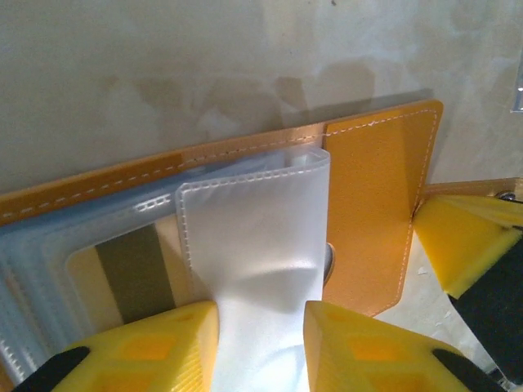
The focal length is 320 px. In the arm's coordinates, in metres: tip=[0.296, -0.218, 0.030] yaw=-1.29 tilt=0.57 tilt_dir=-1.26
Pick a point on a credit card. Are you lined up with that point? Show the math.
Credit card: pixel (131, 273)
Going straight down, the gripper lands at: (249, 304)
Gap right in the image ~ -0.030 m
Gap up in the image ~ 0.021 m
Image right, in the arm's axes = (cos(yaw), sin(yaw)) = (cos(-1.29), sin(-1.29)) = (0.277, -0.961)
Image up, in the arm's axes = (-sin(yaw), cos(yaw)) = (0.961, 0.277)
Move = gap right * image right + gap up * image up = -0.030 * (0.277, -0.961) + 0.021 * (0.961, 0.277) = (0.012, 0.035) m
Target = tip + move = (0.296, -0.218) + (0.012, 0.035) = (0.308, -0.183) m
Distance to move = sqrt(0.012**2 + 0.035**2) = 0.037 m
Lined up (within 0.02 m)? 0.037 >= 0.02, so no
